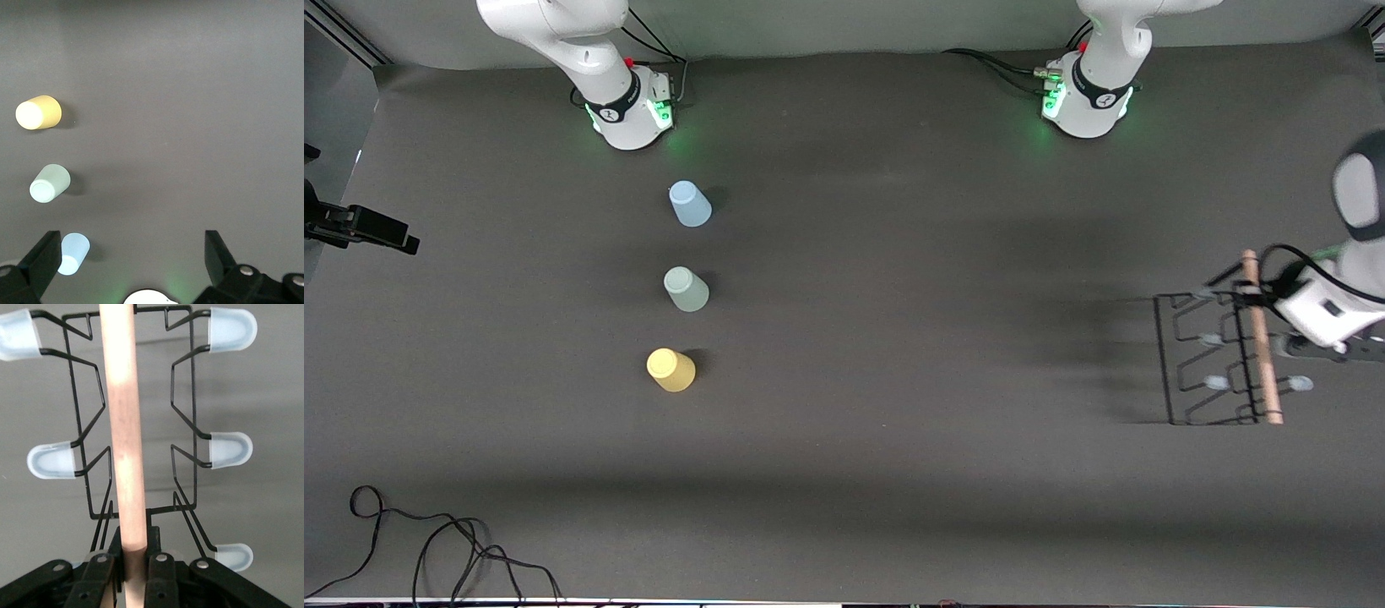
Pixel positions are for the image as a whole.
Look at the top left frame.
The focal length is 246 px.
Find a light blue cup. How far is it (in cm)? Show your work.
Position in the image: (73, 254)
Edges: (71, 274), (77, 233)
Span in the image = sqrt((77 - 71)^2 + (274 - 233)^2) = 41 px
Actual span: about 10.3 cm
Distance from the camera = focal length * actual span / span in the image = 246 * 10.3 / 41 = 61.8 cm
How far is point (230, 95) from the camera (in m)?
0.565
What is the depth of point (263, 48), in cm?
53.8
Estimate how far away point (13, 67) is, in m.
0.546
